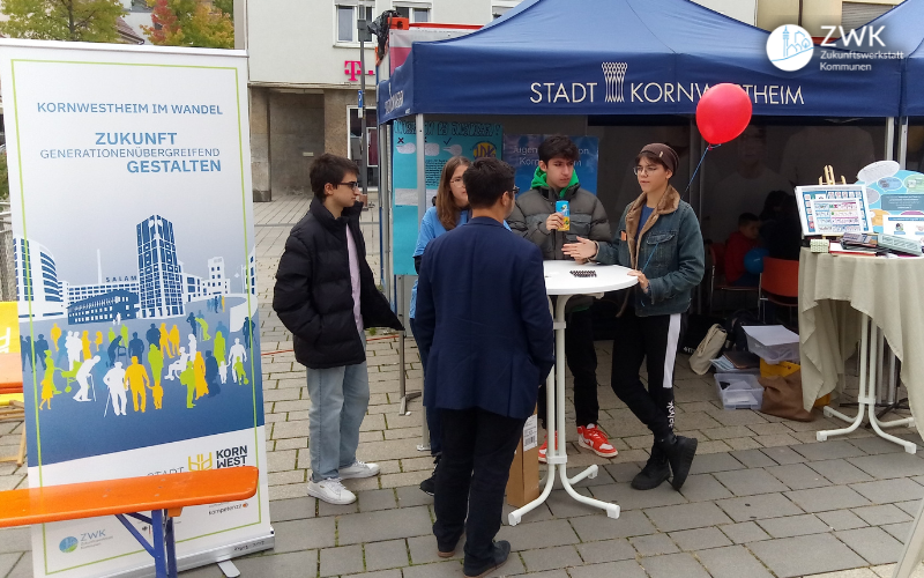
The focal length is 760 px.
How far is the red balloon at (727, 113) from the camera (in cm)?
397.5
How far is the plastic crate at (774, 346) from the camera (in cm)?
486.7
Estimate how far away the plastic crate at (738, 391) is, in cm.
481.6
